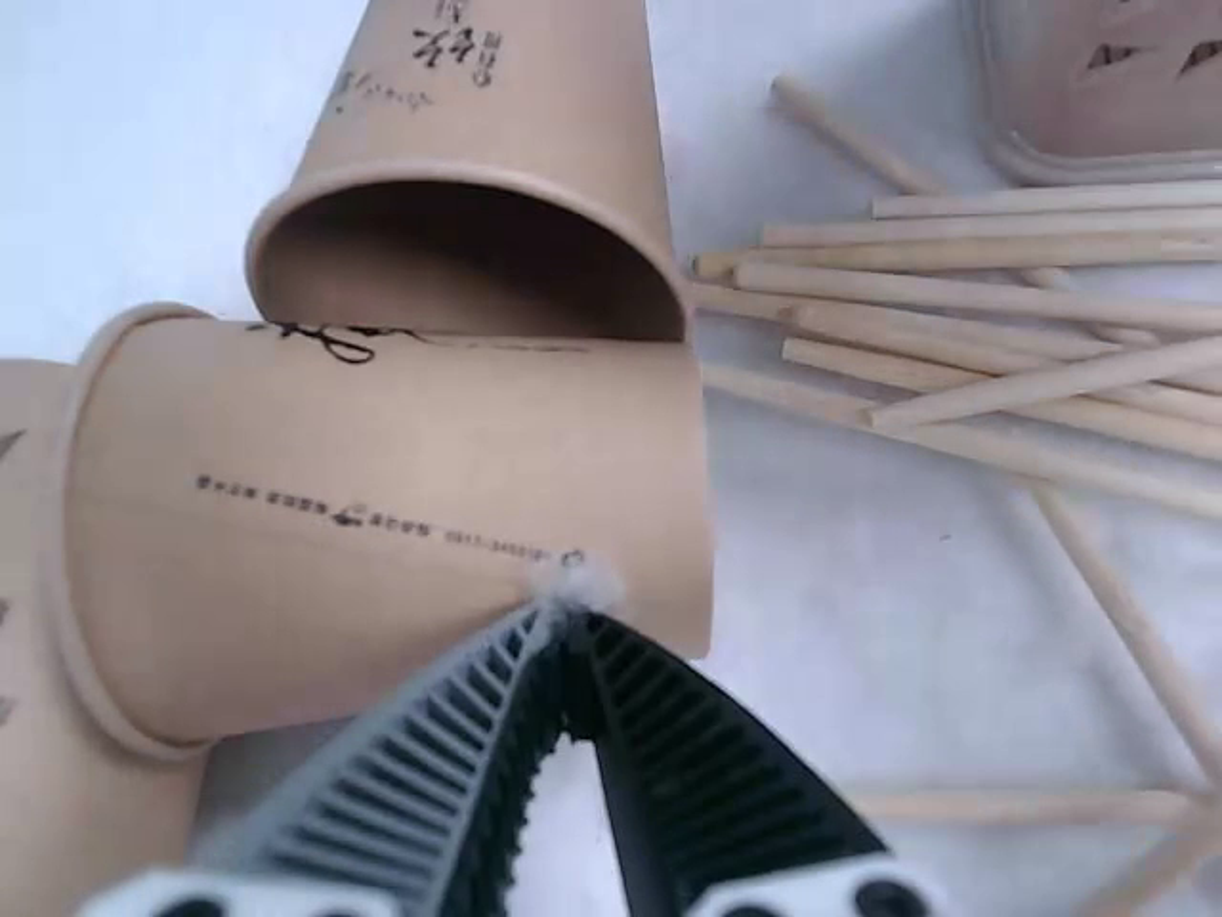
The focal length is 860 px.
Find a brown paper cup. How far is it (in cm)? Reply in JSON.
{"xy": [545, 170], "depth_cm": 12.4}
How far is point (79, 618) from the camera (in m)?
0.112
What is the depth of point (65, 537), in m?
0.111
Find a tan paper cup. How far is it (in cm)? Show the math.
Location: (298, 511)
Edge pixels: (62, 531), (707, 531)
Size in pixels = 707 - 62 = 645 px
Actual size ≈ 8.4 cm
Depth = focal length * actual size / size in pixels = 860 * 8.4 / 645 = 11.2 cm
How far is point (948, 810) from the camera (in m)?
0.149
